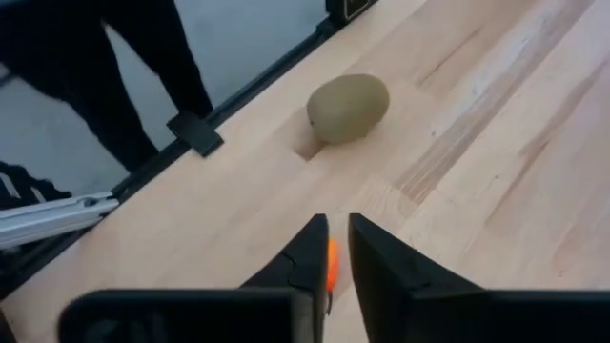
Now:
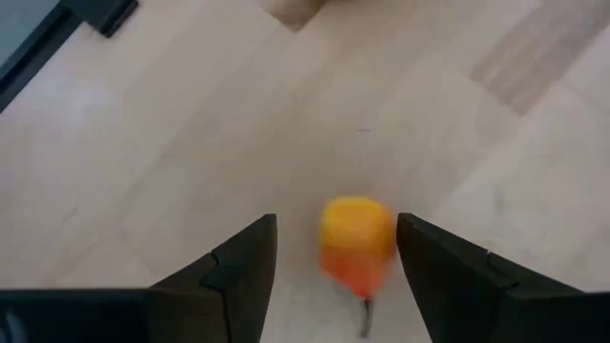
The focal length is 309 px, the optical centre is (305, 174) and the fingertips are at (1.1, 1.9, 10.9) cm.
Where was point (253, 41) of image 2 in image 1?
[284, 165]
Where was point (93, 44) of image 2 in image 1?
[195, 160]
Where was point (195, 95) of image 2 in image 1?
[250, 192]
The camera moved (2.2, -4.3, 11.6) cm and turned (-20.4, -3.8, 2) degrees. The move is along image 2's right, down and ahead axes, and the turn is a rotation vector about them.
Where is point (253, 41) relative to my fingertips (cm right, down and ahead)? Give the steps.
In image 1: (284, 165)
Lens distortion: small
Corrected for the turn = (284, 165) rotated by (20.4, 3.8, -2) degrees = (302, 49)
Disparity in x = 302 - 253 = 49 px
Pixels from centre = 302 - 305 = -3 px
Depth = (focal length * move right - pixels from centre * move ahead) / disparity = (309 * 2.2 - (-3) * 11.6) / 49 = (679.8 - (-34.8)) / 49 = 714.6 / 49 = 14.6 cm
Right of the camera = (x - centre x) * depth / focal length = (253 - 305) * 14.6 / 309 = -2.5 cm
Down from the camera = (y - centre y) * depth / focal length = (41 - 174) * 14.6 / 309 = -6.3 cm
From the fingertips = (right, down, depth) - fingertips = (-2.5, -6.3, 14.6) - (1.1, 1.9, 10.9) = (-3.6, -8.2, 3.7) cm
Would closing now pinch that exact spot? no
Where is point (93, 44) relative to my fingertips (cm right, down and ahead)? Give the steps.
In image 1: (195, 160)
Lens distortion: small
Corrected for the turn = (195, 160) rotated by (20.4, 3.8, -2) degrees = (207, 48)
Disparity in x = 207 - 93 = 114 px
Pixels from centre = 207 - 305 = -98 px
Depth = (focal length * move right - pixels from centre * move ahead) / disparity = (309 * 2.2 - (-98) * 11.6) / 114 = (679.8 - (-1136.8)) / 114 = 1816.6 / 114 = 15.9 cm
Right of the camera = (x - centre x) * depth / focal length = (93 - 305) * 15.9 / 309 = -10.9 cm
Down from the camera = (y - centre y) * depth / focal length = (44 - 174) * 15.9 / 309 = -6.7 cm
From the fingertips = (right, down, depth) - fingertips = (-10.9, -6.7, 15.9) - (1.1, 1.9, 10.9) = (-12.0, -8.6, 5.0) cm
Would closing now pinch that exact spot? no
